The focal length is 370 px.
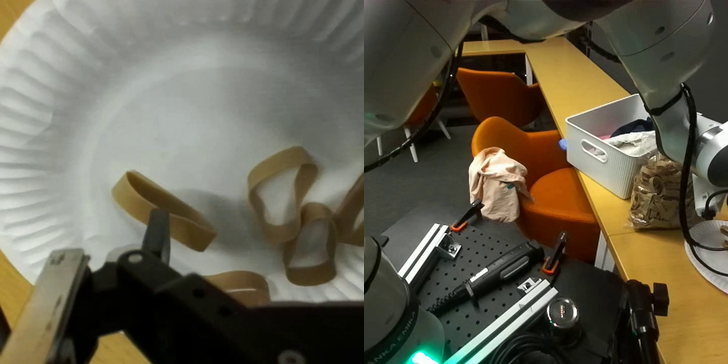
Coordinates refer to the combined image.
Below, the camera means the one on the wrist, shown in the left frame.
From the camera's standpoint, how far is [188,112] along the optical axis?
0.167 metres

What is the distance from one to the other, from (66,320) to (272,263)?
151 mm

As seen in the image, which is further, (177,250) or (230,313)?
(177,250)

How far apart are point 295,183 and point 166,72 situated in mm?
84

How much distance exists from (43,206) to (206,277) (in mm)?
101

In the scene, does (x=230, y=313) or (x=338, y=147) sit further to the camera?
(x=338, y=147)

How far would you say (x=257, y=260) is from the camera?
215 mm

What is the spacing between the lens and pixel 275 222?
0.655ft

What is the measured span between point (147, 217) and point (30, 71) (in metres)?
0.082

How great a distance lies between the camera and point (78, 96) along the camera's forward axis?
0.164 m

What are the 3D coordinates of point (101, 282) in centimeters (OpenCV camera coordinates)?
(-2.4, 3.0, 11.2)

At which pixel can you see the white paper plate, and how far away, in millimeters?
(206, 112), 167 millimeters

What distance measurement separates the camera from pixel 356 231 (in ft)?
0.595

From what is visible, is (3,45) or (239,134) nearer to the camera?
(3,45)

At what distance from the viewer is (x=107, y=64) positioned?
156 mm

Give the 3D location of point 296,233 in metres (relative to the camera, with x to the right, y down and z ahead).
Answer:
(0.061, 0.028, 0.196)

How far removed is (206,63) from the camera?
0.507 feet

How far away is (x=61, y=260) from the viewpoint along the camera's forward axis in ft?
0.376
